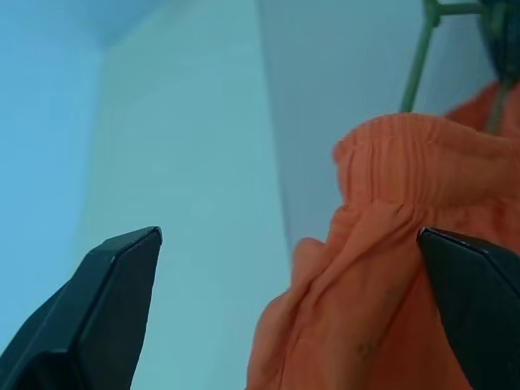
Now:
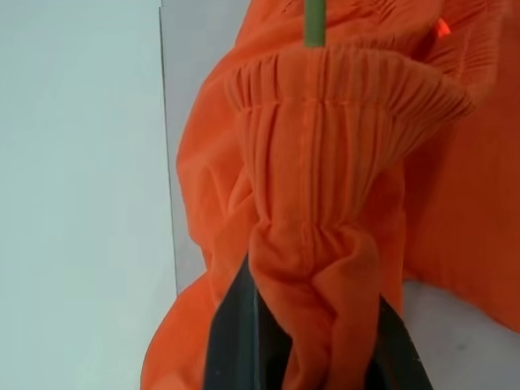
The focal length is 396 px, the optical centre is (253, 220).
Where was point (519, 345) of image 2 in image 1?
out of view
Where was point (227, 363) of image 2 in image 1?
on the gripper
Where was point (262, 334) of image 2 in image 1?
on the gripper
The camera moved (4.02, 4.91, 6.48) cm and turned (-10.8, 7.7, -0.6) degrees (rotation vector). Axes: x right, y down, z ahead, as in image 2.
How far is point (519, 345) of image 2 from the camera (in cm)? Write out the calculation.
Match in image 1: out of view, so can't triangulate
Depth: about 17.3 cm
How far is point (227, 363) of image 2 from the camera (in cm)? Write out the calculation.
Match in image 1: it moves with the camera, so can't triangulate
Depth: about 5.8 cm
